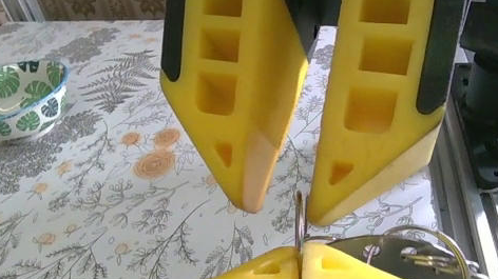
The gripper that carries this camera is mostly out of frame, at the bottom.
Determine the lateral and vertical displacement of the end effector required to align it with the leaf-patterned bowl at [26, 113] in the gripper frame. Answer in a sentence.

The gripper should go 10.3 inches to the left and 3.8 inches down.

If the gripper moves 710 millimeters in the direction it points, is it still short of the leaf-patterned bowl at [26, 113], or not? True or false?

false

